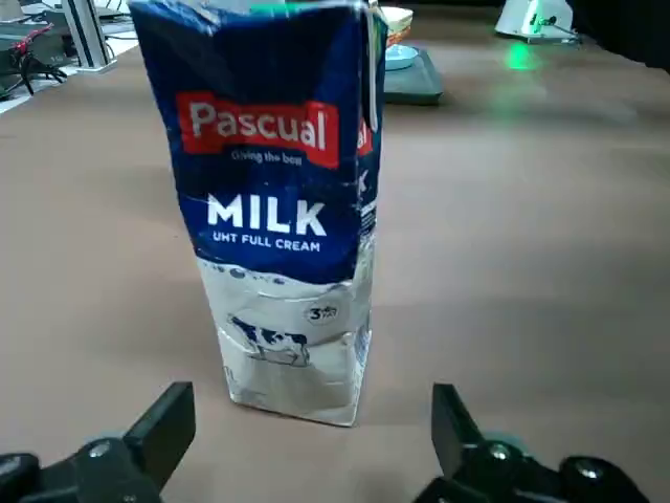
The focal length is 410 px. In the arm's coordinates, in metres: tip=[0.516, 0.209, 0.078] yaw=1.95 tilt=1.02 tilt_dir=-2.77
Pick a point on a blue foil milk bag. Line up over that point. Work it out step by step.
Blue foil milk bag: at (268, 94)
Spot straight below the gripper: (319, 477)
Error right in the image ≈ -0.014 m
Error up in the image ≈ 0.033 m
Image right, in the arm's axes = (cos(yaw), sin(yaw)) = (cos(1.95), sin(1.95)) = (-0.370, 0.929)
Image up, in the arm's axes = (-sin(yaw), cos(yaw)) = (-0.929, -0.370)
Move = error right * image right + error up * image up = -0.014 * (-0.370, 0.929) + 0.033 * (-0.929, -0.370) = (-0.025, -0.025) m
Goal = tip + move = (0.516, 0.209) + (-0.025, -0.025) = (0.491, 0.184) m
Length of the move = sqrt((-0.025)^2 + (-0.025)^2) = 0.035 m
Lined up to begin with (within 0.02 m)? 0.035 >= 0.02, so no
